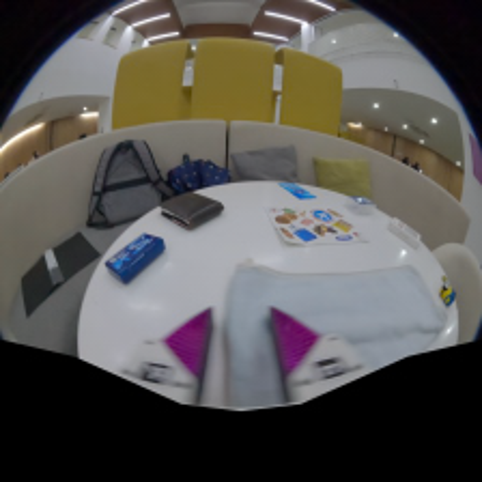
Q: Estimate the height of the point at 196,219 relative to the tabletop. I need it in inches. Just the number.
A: 0.6
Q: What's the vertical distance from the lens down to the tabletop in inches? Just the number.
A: 7.5
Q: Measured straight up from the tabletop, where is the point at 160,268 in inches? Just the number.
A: 0.0
